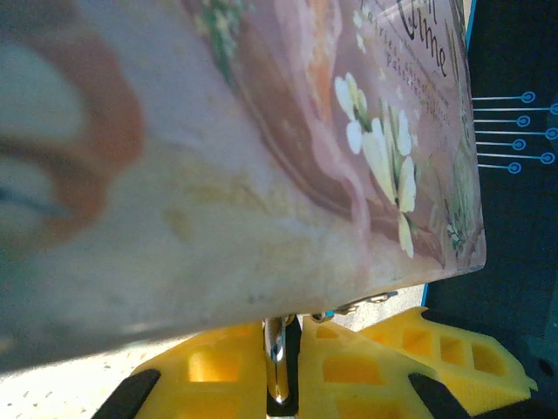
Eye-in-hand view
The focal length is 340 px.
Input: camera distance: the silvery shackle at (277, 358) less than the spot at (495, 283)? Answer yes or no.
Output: Yes.
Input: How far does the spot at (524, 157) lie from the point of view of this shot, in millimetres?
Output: 529 mm.
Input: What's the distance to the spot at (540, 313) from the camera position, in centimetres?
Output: 52 cm.
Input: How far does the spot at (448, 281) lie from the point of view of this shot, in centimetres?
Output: 60 cm.
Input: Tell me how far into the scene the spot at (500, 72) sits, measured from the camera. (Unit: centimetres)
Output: 55 cm.
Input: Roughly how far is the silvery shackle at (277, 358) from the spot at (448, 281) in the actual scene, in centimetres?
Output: 62 cm.
